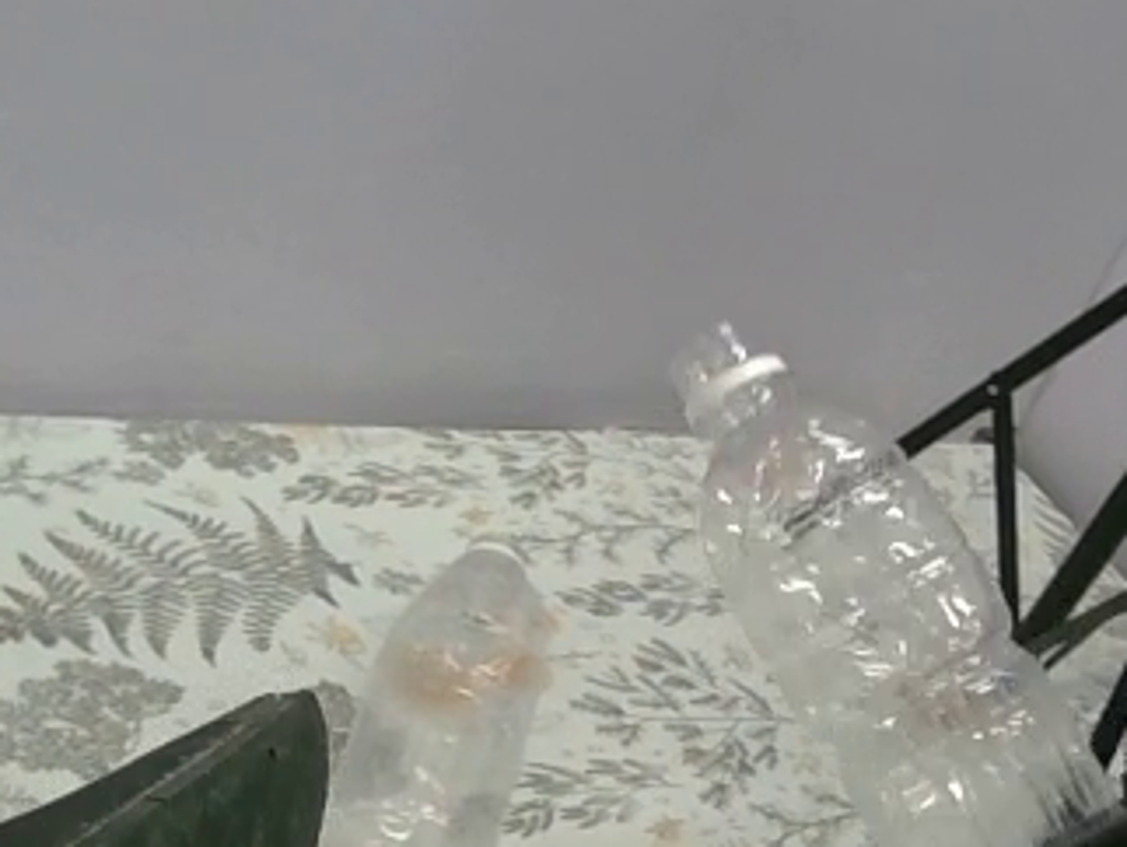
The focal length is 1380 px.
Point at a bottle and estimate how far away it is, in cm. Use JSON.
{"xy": [428, 768], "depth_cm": 54.3}
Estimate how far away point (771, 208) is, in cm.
77.2
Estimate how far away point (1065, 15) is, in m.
0.79
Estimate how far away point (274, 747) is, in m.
0.14
